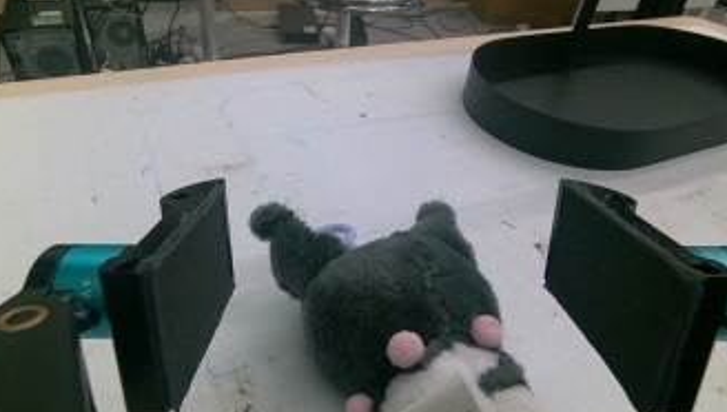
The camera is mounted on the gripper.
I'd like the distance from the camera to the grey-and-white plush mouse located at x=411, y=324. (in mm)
About 142 millimeters.
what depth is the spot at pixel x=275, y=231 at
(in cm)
About 18.2 centimeters.
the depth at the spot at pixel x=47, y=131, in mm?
About 291 millimeters.
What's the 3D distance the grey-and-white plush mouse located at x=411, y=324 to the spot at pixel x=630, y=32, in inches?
About 17.8 inches.
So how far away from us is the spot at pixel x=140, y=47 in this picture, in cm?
About 142.3 centimeters.
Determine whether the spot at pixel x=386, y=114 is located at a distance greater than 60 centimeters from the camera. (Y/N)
N.
